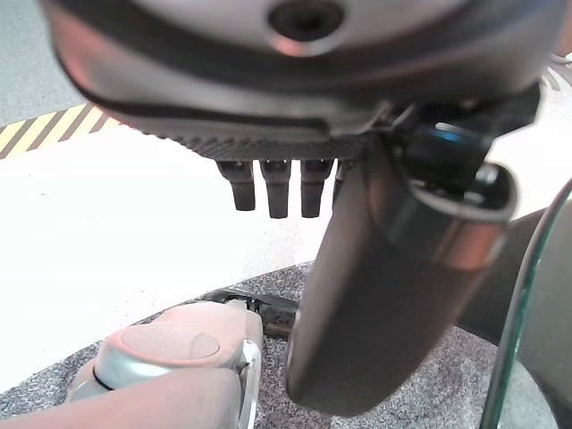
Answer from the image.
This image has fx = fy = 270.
The camera is separated from the surface at (280,31) by 43 millimetres.
Relative to the camera, the surface at (259,256) is deeper than the surface at (414,202) by 492 millimetres.
Measured from the camera, the surface at (200,357) is 166 millimetres away.
The surface at (322,63) lies at roughly 46 millimetres from the camera.
The camera is separated from the surface at (381,394) by 77 millimetres.
